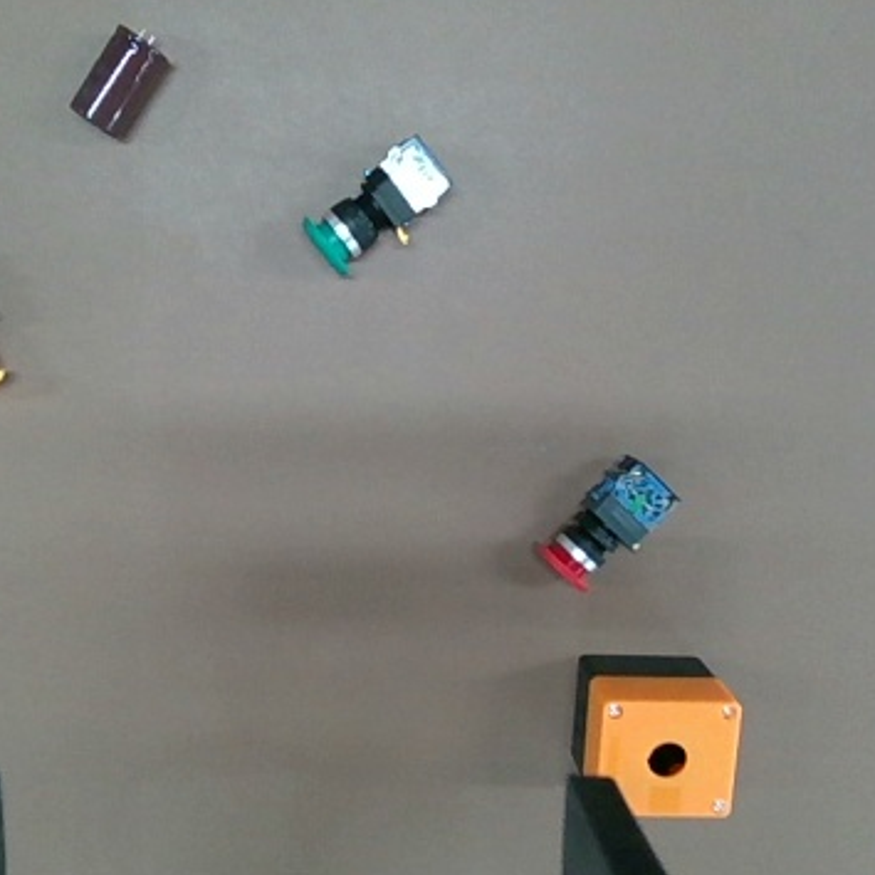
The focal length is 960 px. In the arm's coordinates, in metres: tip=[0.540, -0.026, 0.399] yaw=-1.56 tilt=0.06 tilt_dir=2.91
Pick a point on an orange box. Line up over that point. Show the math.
Orange box: at (658, 725)
Where the gripper would land: (338, 432)
Gap right in the picture ≈ 0.176 m
Gap up in the picture ≈ -0.159 m
Picture right, in the arm's axes = (cos(yaw), sin(yaw)) = (cos(-1.56), sin(-1.56)) = (0.011, -1.000)
Picture up, in the arm's axes = (-sin(yaw), cos(yaw)) = (1.000, 0.011)
Move = gap right × picture right + gap up × picture up = 0.176 × (0.011, -1.000) + (-0.159) × (1.000, 0.011) = (-0.157, -0.178) m
Target = tip + move = (0.540, -0.026) + (-0.157, -0.178) = (0.383, -0.204) m
Length of the move = √((-0.157)² + (-0.178)²) = 0.237 m
Lined up before moving (within 0.02 m)? 0.237 ≥ 0.02, so no
